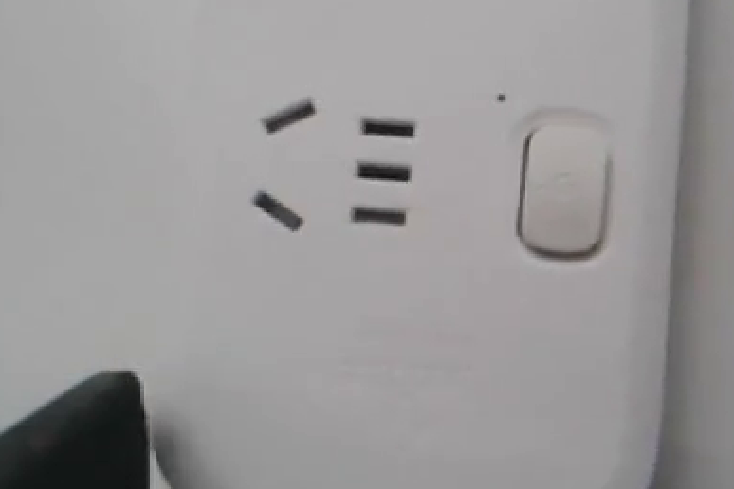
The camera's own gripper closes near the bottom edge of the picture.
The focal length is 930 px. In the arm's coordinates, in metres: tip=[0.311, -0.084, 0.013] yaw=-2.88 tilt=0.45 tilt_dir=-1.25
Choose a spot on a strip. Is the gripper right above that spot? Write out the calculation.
Strip: pixel (423, 306)
Going straight down, the gripper lands at: (469, 471)
Gap right in the image ≈ -0.007 m
Gap up in the image ≈ 0.021 m
Image right, in the arm's axes = (cos(yaw), sin(yaw)) = (cos(-2.88), sin(-2.88)) = (-0.966, -0.259)
Image up, in the arm's axes = (-sin(yaw), cos(yaw)) = (0.259, -0.966)
Move = gap right · image right + gap up · image up = -0.007 · (-0.966, -0.259) + 0.021 · (0.259, -0.966) = (0.012, -0.018) m
New position = tip + move = (0.311, -0.084) + (0.012, -0.018) = (0.323, -0.102) m
Distance to move = √(0.012² + (-0.018)²) = 0.022 m
Lined up (within 0.02 m)? 0.022 ≥ 0.02, so no
